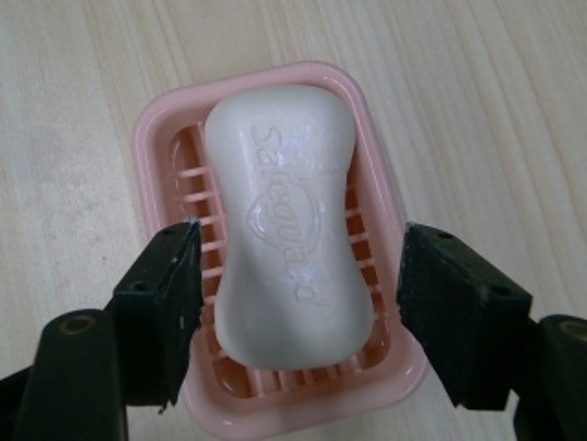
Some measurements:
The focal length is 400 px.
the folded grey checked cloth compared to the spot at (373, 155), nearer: not visible
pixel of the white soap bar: (290, 228)
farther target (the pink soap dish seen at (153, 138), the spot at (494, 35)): the spot at (494, 35)
